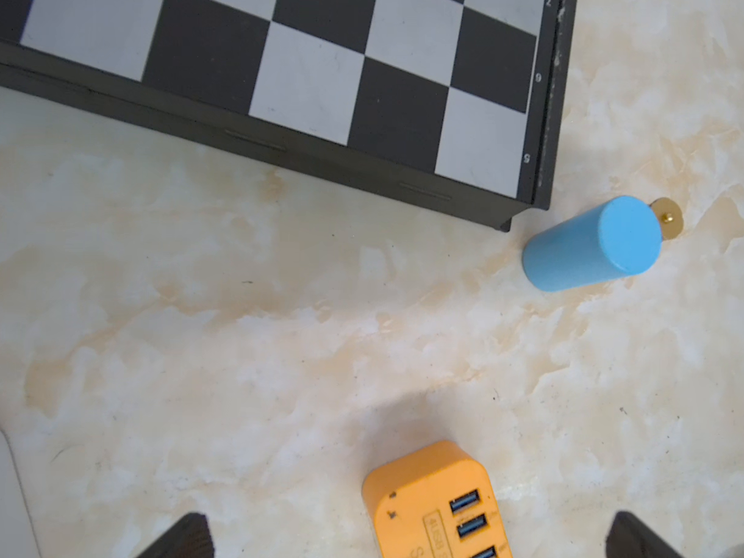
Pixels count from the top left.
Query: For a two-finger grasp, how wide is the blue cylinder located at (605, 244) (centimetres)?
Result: about 2.7 cm
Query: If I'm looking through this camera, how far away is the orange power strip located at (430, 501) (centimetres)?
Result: about 15.9 cm
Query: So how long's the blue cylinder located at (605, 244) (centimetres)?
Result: about 6.0 cm
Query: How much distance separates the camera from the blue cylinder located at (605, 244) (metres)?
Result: about 0.155 m
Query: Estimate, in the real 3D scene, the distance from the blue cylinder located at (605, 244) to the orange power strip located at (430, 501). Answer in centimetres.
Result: about 11.4 cm
